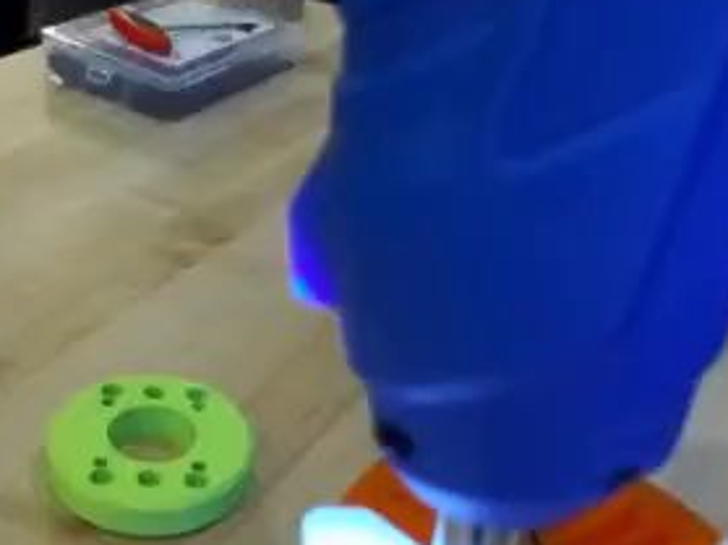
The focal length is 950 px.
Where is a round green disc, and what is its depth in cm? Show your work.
Location: (150, 434)
Edges: (45, 456), (251, 456)
Size in pixels = 251 - 45 = 206 px
Real size ≈ 8.5 cm
Depth = focal length * real size / size in pixels = 950 * 8.5 / 206 = 39.2 cm
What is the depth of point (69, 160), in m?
0.653
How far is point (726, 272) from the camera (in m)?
0.117
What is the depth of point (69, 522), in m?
0.388
